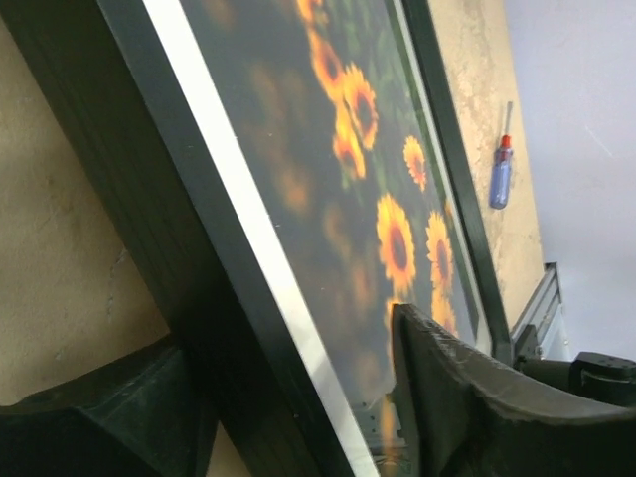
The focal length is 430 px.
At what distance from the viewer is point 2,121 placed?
142mm

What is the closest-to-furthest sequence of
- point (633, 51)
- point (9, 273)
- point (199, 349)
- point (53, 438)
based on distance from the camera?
point (53, 438), point (199, 349), point (9, 273), point (633, 51)

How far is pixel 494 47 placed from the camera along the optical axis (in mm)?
554

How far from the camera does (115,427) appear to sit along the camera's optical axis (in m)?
0.073

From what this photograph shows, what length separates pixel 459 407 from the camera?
0.264 ft

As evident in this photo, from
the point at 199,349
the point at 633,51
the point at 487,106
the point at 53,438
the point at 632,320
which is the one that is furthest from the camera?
the point at 632,320

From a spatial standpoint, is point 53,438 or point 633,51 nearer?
point 53,438

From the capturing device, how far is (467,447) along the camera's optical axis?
76 mm

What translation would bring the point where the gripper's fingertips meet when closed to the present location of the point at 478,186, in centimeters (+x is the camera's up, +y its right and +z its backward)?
(8.5, 18.3, -32.6)

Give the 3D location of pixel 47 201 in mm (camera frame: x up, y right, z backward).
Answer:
(13, -93, -150)

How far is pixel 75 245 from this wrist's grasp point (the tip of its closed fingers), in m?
0.089

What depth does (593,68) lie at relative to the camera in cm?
58.9

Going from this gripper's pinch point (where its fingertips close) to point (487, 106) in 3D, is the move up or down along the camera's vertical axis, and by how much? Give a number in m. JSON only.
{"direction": "up", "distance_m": 0.189}

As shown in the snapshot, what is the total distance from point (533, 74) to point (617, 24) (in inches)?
4.59

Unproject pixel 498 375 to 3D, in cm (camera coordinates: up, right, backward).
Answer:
(-2.7, 3.6, -8.3)

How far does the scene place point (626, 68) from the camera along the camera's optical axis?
1.859ft

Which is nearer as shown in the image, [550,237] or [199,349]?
[199,349]

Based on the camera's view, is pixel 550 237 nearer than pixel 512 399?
No

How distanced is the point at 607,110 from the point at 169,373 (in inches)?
27.76

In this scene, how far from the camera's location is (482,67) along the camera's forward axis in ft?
1.690

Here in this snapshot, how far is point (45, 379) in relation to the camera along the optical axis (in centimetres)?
14.5

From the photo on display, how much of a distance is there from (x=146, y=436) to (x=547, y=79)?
719mm

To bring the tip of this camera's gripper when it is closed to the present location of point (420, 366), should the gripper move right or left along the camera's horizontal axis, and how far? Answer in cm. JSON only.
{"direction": "right", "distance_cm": 3.0}

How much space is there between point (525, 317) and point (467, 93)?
0.308 m

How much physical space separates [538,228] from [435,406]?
658 mm

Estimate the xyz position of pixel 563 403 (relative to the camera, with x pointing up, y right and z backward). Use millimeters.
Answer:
(-25, 37, -63)

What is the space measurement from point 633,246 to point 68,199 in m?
0.741
